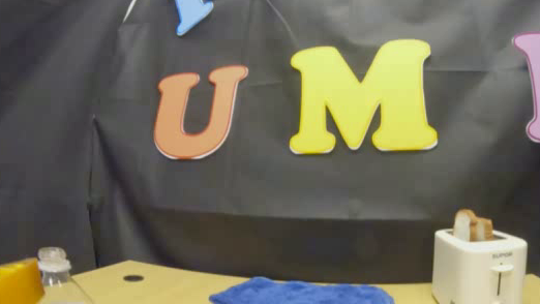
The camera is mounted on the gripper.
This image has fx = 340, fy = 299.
How far from the camera would you say the white toaster near column 479, row 273 is?
=> 40.5 centimeters
Checking: how far is the blue cloth near column 305, row 303 from my camera right now?
=> 57.4 centimeters
what is distance of pixel column 209, row 164 to the camera
=> 92.2 centimeters
Check if pixel column 188, row 30 is closer to camera than pixel column 296, row 96. True or false?
=> false
What's the distance from my viewpoint to pixel column 166, row 41?
=> 112.0 centimeters
When you look at this photo, can you tell me which of the two, pixel column 390, row 16 or pixel column 169, row 133, is positioned farther away from the camera that took it?
=> pixel column 169, row 133
What is the distance between the camera and pixel column 210, row 134?
=> 94.1 centimeters
Tell me how far it is between pixel column 169, row 133 and the blue cloth near column 305, row 303.
=> 69.8 centimeters
